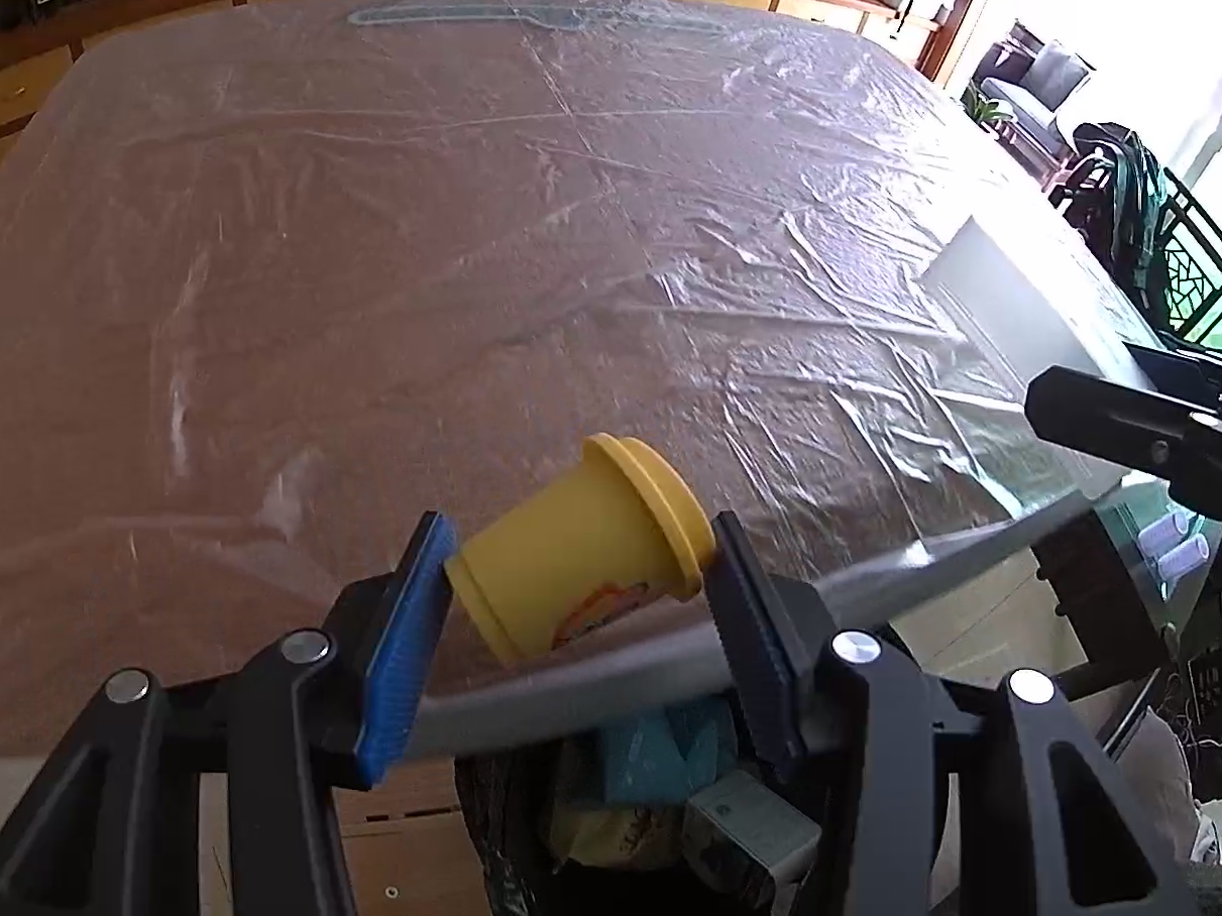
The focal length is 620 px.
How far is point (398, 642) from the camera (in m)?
0.081
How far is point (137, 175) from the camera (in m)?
0.217
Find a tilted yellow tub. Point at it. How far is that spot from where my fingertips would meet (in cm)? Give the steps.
Where the fingertips would meet: pixel (573, 544), depth: about 13.1 cm
Tilted yellow tub: pixel (582, 541), depth: about 10.1 cm
Ahead = object depth - fingertip depth = 10.1 - 13.1 = -3.0 cm
Right of the fingertips: about 0.2 cm
Down from the fingertips: about -0.8 cm
Straight-line distance = sqrt(ahead^2 + right^2 + down^2) = sqrt((-3.0)^2 + 0.2^2 + (-0.8)^2) = 3.1 cm
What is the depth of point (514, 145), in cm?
25.9
